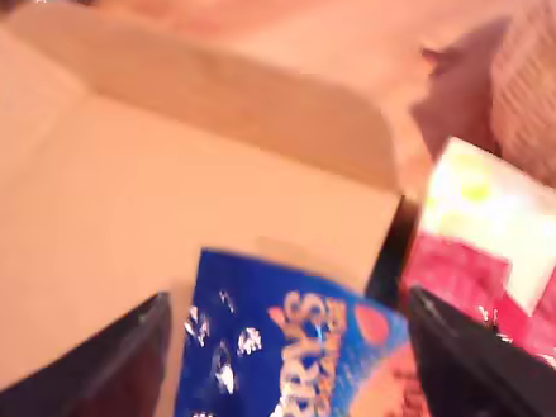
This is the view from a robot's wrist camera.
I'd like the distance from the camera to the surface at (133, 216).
0.290 m
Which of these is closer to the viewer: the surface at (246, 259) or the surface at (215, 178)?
the surface at (246, 259)
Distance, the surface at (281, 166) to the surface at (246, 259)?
0.072 m
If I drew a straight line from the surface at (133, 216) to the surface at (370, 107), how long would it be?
0.129 m
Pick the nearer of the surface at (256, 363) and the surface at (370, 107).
the surface at (256, 363)
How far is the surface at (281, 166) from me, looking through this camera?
0.306 m
